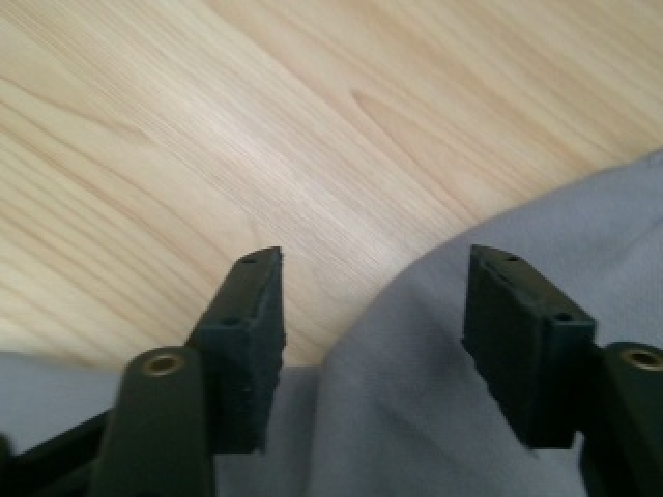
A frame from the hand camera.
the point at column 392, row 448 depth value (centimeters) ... 11.6
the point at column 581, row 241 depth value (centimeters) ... 16.3
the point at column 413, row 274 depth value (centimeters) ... 14.4
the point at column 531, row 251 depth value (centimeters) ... 15.8
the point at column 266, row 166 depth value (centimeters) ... 15.6
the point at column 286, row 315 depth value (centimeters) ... 14.2
